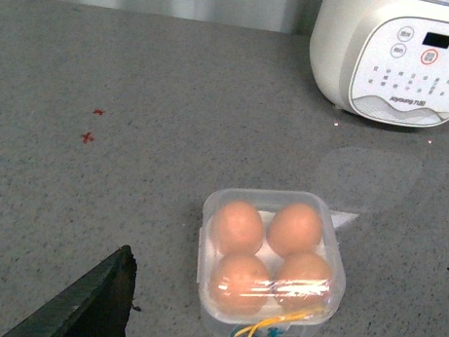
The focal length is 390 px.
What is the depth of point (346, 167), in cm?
44.5
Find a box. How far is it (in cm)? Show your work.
Pixel: (271, 268)
Edges: (198, 271), (344, 276)
Apparent size = √((344 - 198)² + (276 - 271)²) = 146 px
True size ≈ 9.7 cm
Depth = focal length × true size / apparent size = 390 × 9.7 / 146 = 25.9 cm
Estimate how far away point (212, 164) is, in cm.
40.6
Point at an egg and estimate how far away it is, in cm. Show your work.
Pixel: (294, 232)
Edges: (268, 234), (321, 223)
Apparent size = √((321 - 268)² + (234 - 223)²) = 54 px
True size ≈ 4.1 cm
Depth = focal length × true size / apparent size = 390 × 4.1 / 54 = 29.6 cm
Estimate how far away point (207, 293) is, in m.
0.255
